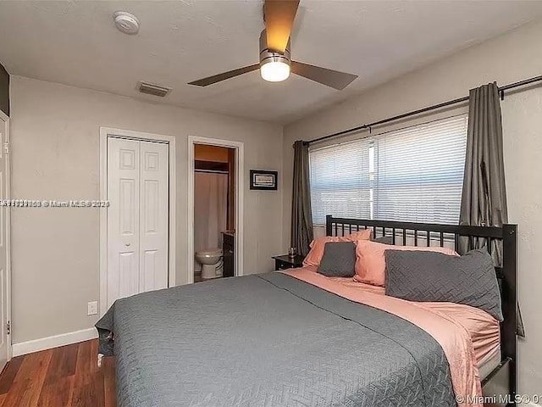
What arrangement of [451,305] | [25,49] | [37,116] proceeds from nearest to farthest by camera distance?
[451,305] < [25,49] < [37,116]

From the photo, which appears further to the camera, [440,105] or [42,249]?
[42,249]

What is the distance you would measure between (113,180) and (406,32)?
2.95 m

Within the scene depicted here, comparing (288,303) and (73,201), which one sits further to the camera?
(73,201)

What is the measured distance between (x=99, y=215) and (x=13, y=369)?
56.4 inches

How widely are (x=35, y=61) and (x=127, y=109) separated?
910 millimetres

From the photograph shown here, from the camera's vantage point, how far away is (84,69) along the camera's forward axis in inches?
103

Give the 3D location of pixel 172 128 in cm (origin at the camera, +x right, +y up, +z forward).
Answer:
(-115, 87, 356)

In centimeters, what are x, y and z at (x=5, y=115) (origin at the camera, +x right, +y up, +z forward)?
(-225, 74, 260)

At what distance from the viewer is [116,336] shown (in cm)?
176

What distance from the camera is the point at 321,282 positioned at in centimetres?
246

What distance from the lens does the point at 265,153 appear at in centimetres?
424

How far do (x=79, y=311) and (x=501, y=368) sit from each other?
3538 millimetres

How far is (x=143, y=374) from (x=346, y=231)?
2.55 meters

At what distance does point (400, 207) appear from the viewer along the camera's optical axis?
281 cm

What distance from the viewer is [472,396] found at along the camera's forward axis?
4.96 feet

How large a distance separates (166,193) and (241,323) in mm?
2288

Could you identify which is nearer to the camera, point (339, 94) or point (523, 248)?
point (523, 248)

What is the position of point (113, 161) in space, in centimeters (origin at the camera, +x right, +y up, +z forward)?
(-166, 44, 323)

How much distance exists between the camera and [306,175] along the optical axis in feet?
12.5

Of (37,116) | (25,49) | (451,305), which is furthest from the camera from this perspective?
(37,116)

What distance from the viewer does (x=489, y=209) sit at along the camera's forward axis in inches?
80.8

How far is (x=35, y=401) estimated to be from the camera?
6.97ft
